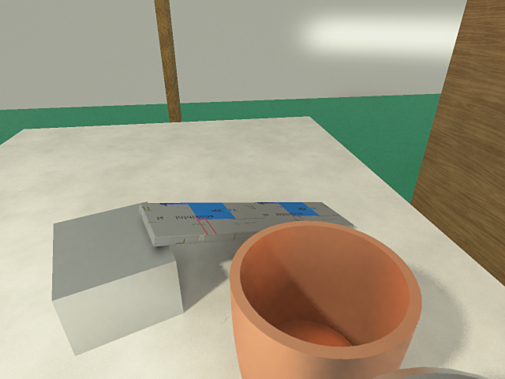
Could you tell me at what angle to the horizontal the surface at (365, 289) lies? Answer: Roughly 88 deg.
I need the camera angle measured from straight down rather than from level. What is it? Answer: Roughly 61 deg.
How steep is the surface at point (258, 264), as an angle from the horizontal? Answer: Roughly 89 deg.
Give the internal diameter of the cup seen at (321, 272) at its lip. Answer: Roughly 3 inches.
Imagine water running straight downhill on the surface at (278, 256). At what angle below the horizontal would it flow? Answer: Roughly 89 deg.
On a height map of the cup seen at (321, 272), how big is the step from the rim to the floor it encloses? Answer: Roughly 3 inches.
